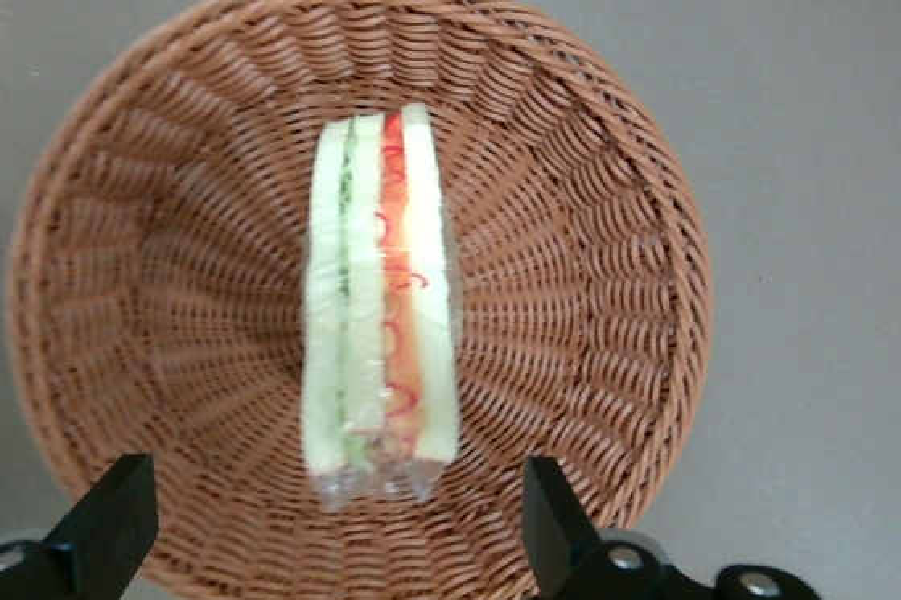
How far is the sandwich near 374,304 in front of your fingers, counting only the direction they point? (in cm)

Something like 5.1 cm.

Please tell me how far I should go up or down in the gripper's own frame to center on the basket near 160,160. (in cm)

It's 7.9 cm up in the gripper's frame.

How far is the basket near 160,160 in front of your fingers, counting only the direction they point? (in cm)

Something like 12.9 cm.

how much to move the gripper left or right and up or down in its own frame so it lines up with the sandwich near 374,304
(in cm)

Shift 0.7 cm right and 3.1 cm up.

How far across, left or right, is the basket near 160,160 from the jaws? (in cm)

9.0 cm left, more or less.

